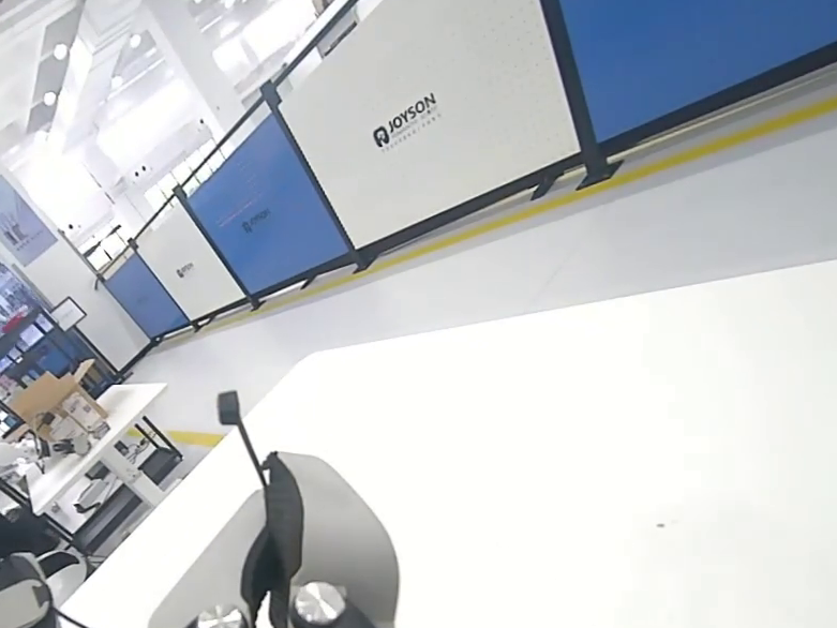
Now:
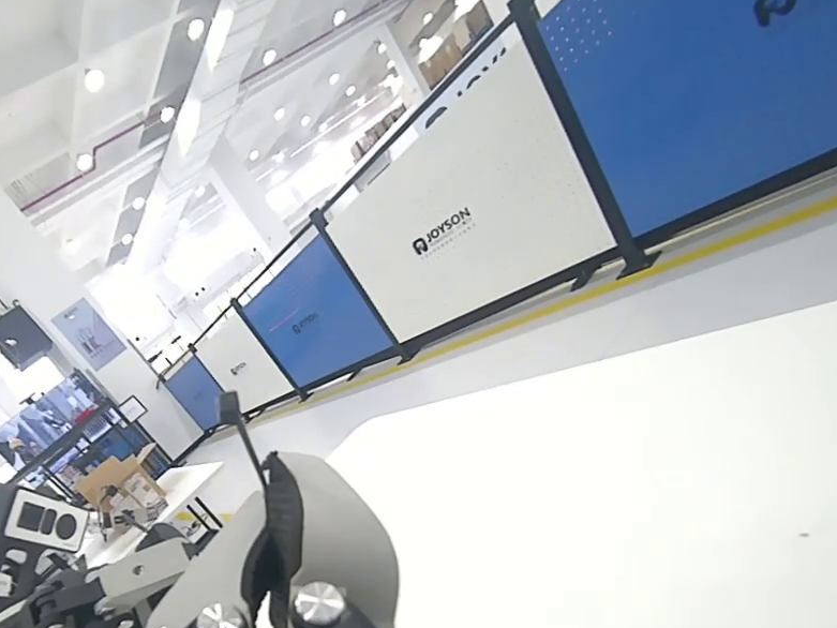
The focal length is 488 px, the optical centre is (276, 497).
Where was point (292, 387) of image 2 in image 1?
[242, 294]
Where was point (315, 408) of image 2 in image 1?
[267, 319]
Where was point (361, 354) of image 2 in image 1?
[316, 260]
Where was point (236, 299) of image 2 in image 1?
[181, 186]
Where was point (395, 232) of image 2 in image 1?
[355, 117]
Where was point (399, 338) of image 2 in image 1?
[355, 243]
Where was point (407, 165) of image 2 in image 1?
[374, 29]
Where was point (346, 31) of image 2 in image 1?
out of view
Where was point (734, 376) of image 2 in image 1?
[648, 357]
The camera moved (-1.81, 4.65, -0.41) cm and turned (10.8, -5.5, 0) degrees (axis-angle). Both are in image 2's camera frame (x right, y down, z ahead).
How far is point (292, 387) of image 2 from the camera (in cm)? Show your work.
In image 1: (242, 294)
Lens distortion: small
Without the rotation = (242, 294) rotated by (-10.8, 5.5, 0) degrees = (290, 396)
Parallax in y = 396 - 387 = 9 px, too small to triangulate
Depth ≈ 383.5 cm
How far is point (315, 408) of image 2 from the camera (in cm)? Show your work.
In image 1: (267, 319)
Lens distortion: small
Without the rotation = (267, 319) rotated by (-10.8, 5.5, 0) degrees = (313, 417)
Parallax in y = 417 - 408 = 9 px, too small to triangulate
Depth ≈ 336.7 cm
